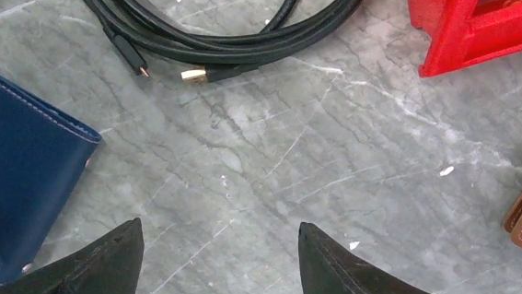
Starting from the middle of the photo, should the arm slide right or left to avoid the card holder @ column 11, row 182?
Answer: Right
Pulling the card holder @ column 11, row 182 to centre it in the picture: is the trailing edge its left or right side?
Answer: Left
